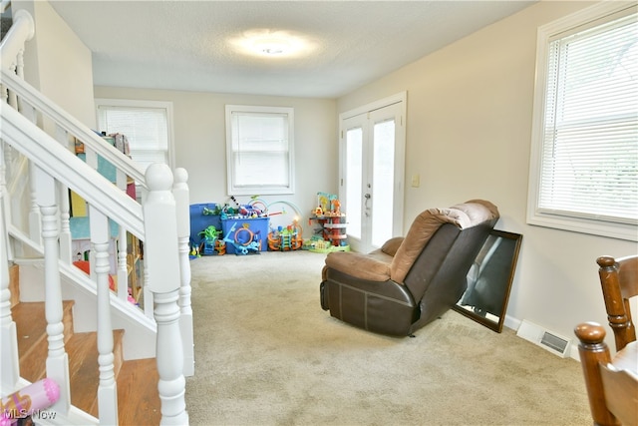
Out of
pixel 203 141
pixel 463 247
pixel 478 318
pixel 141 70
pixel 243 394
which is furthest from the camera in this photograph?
pixel 203 141

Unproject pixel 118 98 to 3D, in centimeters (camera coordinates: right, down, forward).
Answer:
(-280, -160, 504)

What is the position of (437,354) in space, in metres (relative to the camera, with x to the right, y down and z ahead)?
(0.78, 0.93, 2.38)

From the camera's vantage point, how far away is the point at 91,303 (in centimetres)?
186

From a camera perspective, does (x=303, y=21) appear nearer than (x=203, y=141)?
Yes

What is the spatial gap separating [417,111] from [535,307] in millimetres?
2241

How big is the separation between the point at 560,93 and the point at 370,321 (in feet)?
6.65

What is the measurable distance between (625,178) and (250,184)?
4.70 meters

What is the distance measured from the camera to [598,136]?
2225mm

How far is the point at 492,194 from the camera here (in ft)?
9.75

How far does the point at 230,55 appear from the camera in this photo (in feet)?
12.1

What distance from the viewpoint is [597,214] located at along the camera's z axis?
220 cm

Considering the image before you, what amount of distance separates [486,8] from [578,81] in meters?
0.84

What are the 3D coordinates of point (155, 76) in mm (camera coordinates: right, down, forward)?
(-2029, -1690, 4477)

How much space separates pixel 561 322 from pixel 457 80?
85.6 inches

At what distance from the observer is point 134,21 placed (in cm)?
283

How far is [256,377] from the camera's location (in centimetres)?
212

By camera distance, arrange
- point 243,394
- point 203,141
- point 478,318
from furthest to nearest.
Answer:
point 203,141, point 478,318, point 243,394

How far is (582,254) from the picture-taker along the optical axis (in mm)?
2309

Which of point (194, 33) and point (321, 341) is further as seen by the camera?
point (194, 33)

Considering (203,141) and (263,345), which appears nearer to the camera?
(263,345)

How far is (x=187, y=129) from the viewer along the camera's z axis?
5.41 meters

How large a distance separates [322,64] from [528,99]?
2.19 metres
